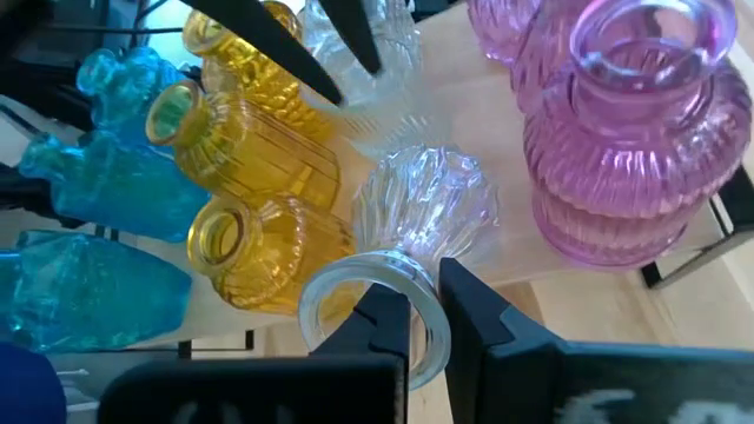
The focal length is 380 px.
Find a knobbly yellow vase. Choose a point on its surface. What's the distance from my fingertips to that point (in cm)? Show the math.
Where the fingertips would meet: pixel (420, 278), depth ~ 10.9 cm
Knobbly yellow vase: pixel (265, 239), depth ~ 17.4 cm
Forward = object depth - fingertip depth = 17.4 - 10.9 = 6.5 cm
Right of the fingertips ~ -6.4 cm
Down from the fingertips ~ -0.7 cm
Distance = sqrt(forward**2 + right**2 + down**2) = sqrt(6.5**2 + (-6.4)**2 + (-0.7)**2) = 9.1 cm
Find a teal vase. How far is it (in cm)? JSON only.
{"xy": [96, 296], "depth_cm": 23.0}
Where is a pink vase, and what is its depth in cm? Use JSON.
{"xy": [498, 17], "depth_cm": 22.2}
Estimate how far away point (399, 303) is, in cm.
7.9
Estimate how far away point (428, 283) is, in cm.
9.5
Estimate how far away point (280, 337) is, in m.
0.422
